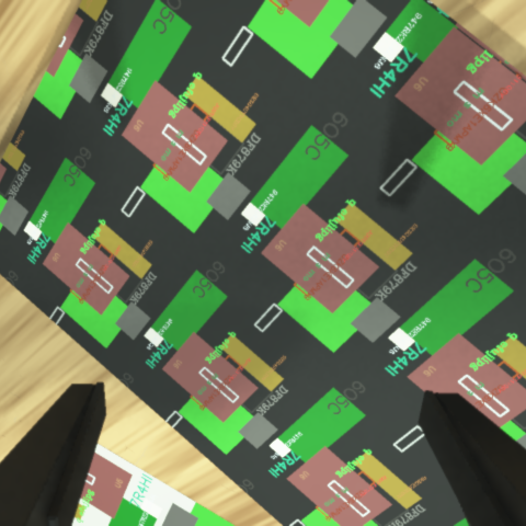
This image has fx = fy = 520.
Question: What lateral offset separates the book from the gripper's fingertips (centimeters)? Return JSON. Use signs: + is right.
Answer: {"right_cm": 1.4}

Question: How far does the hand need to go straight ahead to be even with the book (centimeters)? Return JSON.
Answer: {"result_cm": 6.2}

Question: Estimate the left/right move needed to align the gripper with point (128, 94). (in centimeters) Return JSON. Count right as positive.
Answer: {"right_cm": -4.1}

